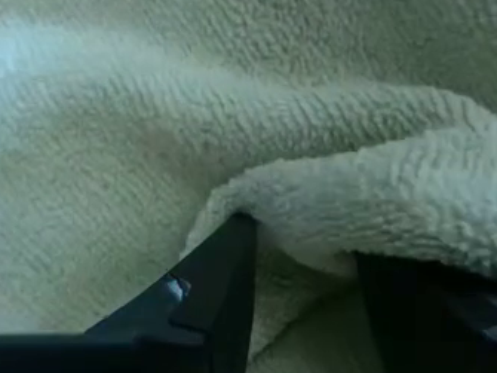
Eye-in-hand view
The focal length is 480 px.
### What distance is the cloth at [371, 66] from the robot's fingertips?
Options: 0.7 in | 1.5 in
1.5 in

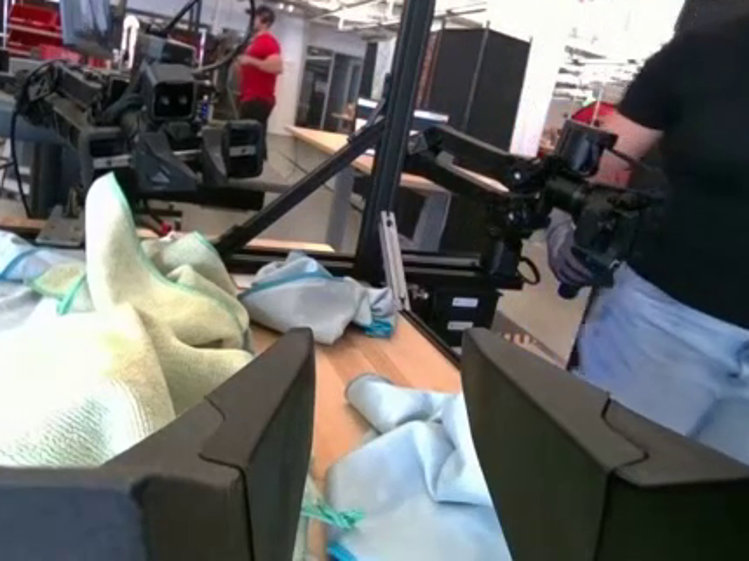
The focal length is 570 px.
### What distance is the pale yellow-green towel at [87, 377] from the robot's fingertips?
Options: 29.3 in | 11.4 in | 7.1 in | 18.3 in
7.1 in

